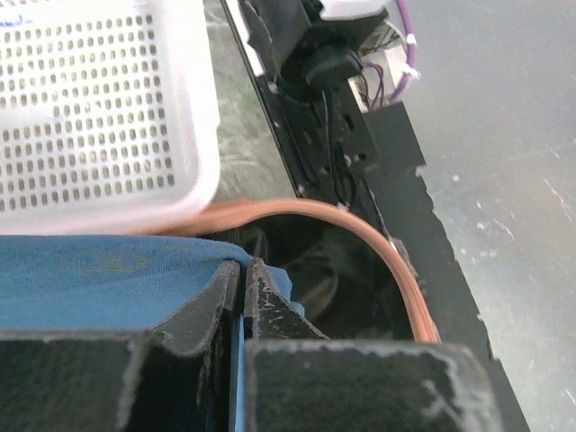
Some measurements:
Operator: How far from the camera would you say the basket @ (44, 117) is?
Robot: 13.5 in
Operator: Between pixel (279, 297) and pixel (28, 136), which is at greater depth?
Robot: Pixel (28, 136)
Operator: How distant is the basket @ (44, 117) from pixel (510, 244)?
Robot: 17.8 in
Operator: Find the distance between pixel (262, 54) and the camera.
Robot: 14.4 in
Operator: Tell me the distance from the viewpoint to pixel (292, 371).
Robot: 1.3 in
